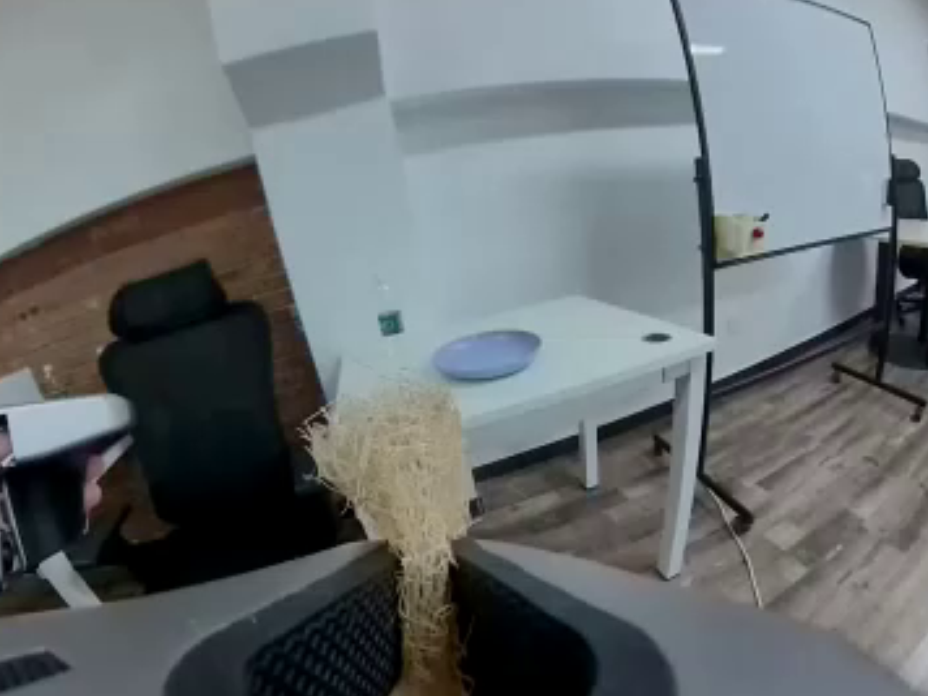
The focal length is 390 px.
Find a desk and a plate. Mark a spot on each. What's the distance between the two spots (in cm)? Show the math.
Desk: at (629, 361), depth ≈ 70.6 cm
Plate: at (483, 355), depth ≈ 92.5 cm
Gap in the image plane ≈ 25.4 cm
Depth gap = 92.5 − 70.6 = 21.9 cm
Total distance = √(gap in the image plane² + depth gap²) = √(25.4² + 21.9²) = 33.5 cm
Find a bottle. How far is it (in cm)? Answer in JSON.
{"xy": [389, 311], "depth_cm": 100.8}
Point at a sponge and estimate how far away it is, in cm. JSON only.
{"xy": [400, 454], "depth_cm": 9.5}
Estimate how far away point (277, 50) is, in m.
0.82
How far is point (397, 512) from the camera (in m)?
0.09
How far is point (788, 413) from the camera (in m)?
1.41
